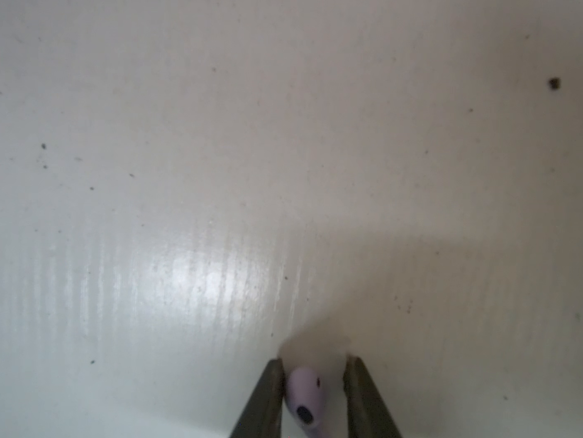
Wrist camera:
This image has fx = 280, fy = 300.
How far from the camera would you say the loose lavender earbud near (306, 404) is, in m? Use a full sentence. The loose lavender earbud near (306, 404) appears at a camera distance of 0.088 m.
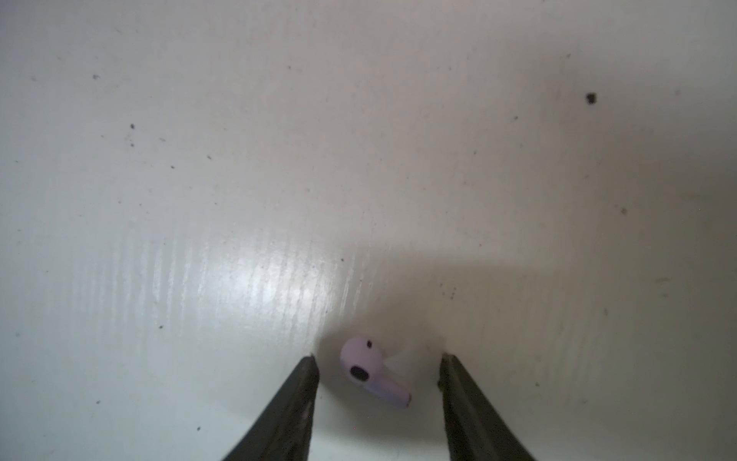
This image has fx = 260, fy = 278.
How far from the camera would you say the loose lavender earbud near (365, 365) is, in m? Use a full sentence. The loose lavender earbud near (365, 365) appears at a camera distance of 0.094 m.
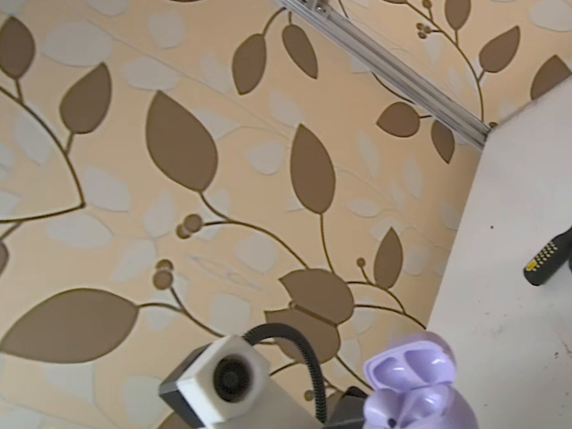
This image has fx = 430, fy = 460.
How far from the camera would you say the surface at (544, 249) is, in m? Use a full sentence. The surface at (544, 249) appears at a camera distance of 0.437 m.
